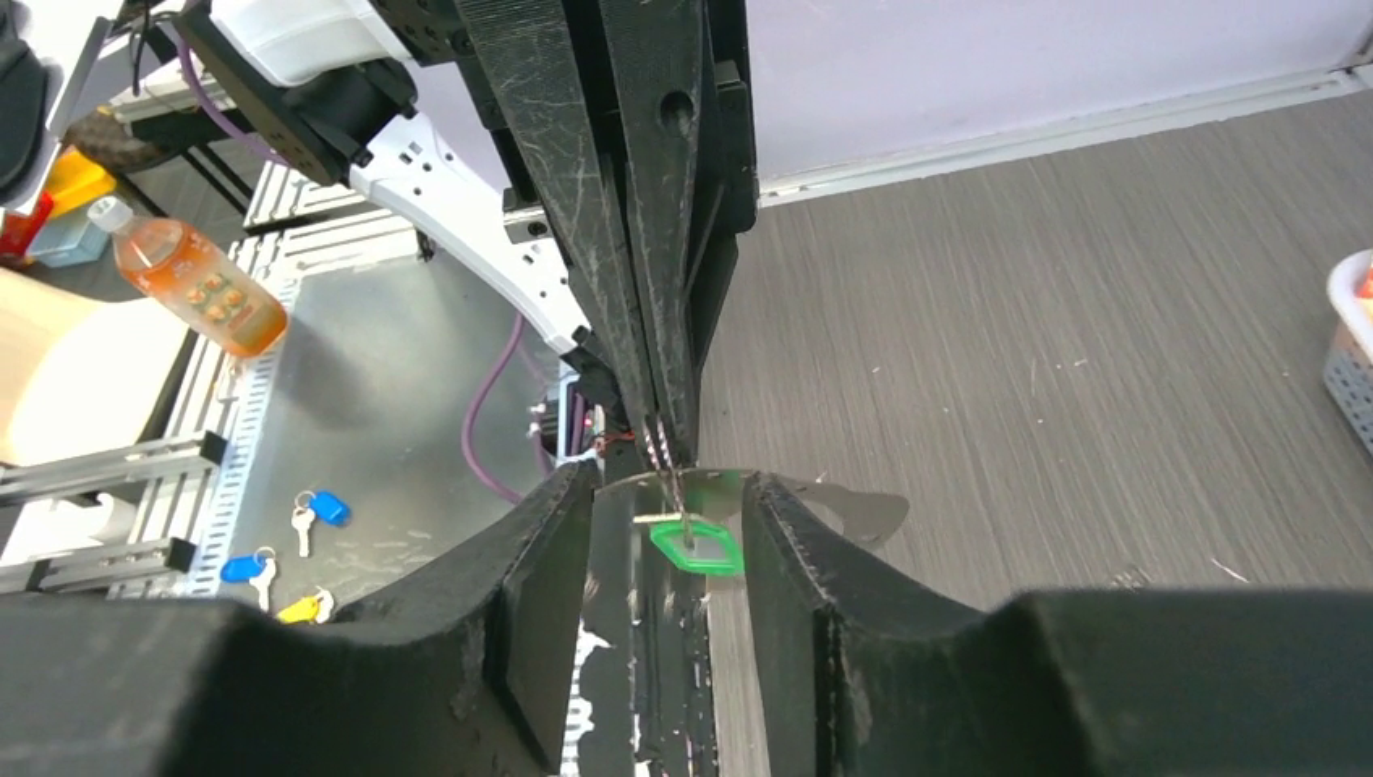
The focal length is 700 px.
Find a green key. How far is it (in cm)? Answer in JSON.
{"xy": [713, 557], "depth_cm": 17.7}
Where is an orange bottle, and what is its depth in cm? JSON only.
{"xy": [178, 267], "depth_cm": 67.5}
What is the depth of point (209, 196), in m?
1.934
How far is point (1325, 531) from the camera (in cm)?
48.5
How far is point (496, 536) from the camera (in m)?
0.102
